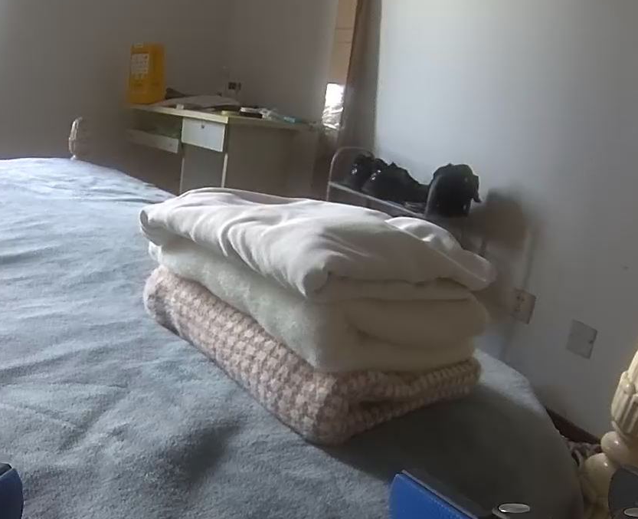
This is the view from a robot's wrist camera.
- How far away does the bed at pixel [21, 324] sit from the point where this was shot?
A. 0.22 m
B. 0.14 m
C. 0.34 m
D. 0.54 m
- D.
- Could you figure out which of the point at [205, 133] and the point at [570, 252] is farther away?
A. the point at [570, 252]
B. the point at [205, 133]
- B.
- Find the distance between the point at [107, 69] and the camera.
A. 1.12 m
B. 2.27 m
- B.
- Estimate the distance from the camera to the point at [289, 32].
A. 1.30 m
B. 2.30 m
- B.
- How far is the point at [275, 74] from me, looking through this camera?
A. 1.34 m
B. 4.25 m
C. 0.75 m
D. 2.38 m
- D.
- Let me know the depth of the point at [125, 26].
A. 1.42 m
B. 2.27 m
- B.
- What distance is the point at [202, 7] from the camera at?
A. 8.41 m
B. 3.71 m
C. 2.46 m
D. 5.59 m
- C.
- The point at [205, 133] from the bed at pixel [21, 324], distance?
A. 0.74 m
B. 0.35 m
C. 0.17 m
D. 1.53 m
- D.
